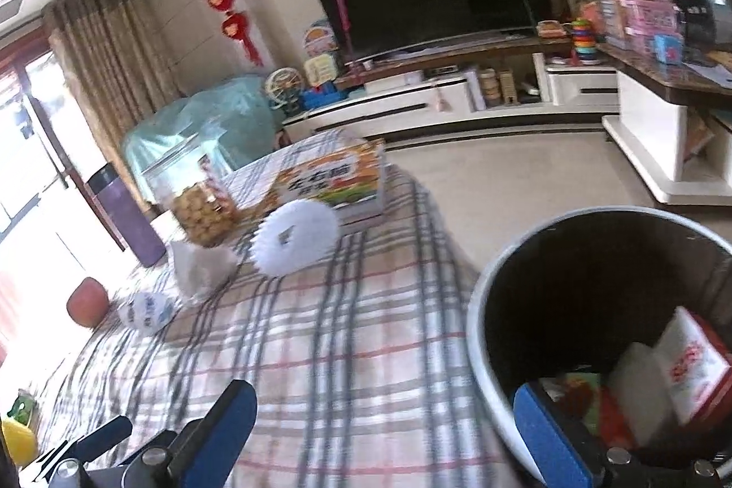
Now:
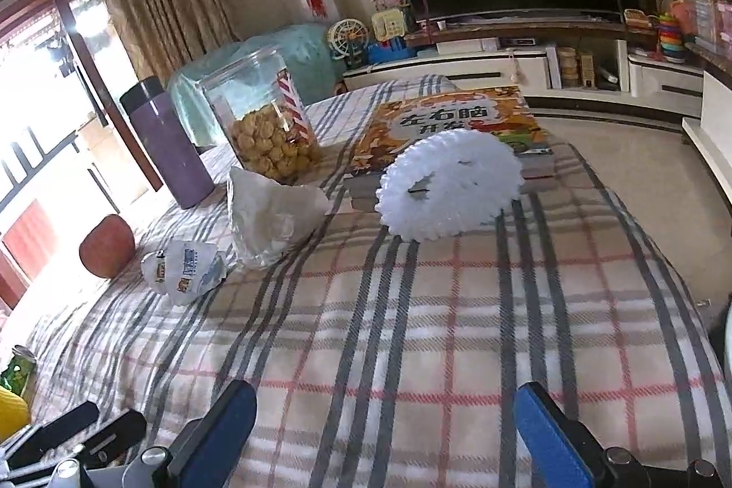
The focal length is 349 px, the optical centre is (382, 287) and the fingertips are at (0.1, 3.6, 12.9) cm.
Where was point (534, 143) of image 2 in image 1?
[369, 192]
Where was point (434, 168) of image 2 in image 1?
[281, 229]
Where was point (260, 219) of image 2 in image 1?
[192, 274]
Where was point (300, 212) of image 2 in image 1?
[216, 266]
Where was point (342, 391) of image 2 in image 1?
[235, 369]
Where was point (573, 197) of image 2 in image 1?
[388, 228]
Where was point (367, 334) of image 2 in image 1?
[249, 336]
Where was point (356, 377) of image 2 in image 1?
[242, 360]
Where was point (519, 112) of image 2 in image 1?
[372, 164]
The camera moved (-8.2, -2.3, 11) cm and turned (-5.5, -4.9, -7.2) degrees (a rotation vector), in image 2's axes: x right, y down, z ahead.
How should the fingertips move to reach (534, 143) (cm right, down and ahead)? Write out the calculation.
Same point in image 1: (369, 192)
Lens distortion: too large to triangulate
Estimated depth ≈ 22.2 cm
Right of the camera ≈ 11.1 cm
Down from the camera ≈ -10.5 cm
Offset = (right, down, depth) − fingertips = (11.1, -10.5, 22.2) − (0.1, 3.6, 12.9) = (11.0, -14.1, 9.3) cm
Between the fingers? no
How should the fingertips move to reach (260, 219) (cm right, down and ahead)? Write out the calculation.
Same point in image 1: (192, 274)
Lens distortion: too large to triangulate
Estimated depth ≈ 23.2 cm
Right of the camera ≈ -8.6 cm
Down from the camera ≈ -4.7 cm
Offset = (right, down, depth) − fingertips = (-8.6, -4.7, 23.2) − (0.1, 3.6, 12.9) = (-8.7, -8.3, 10.3) cm
Between the fingers? no
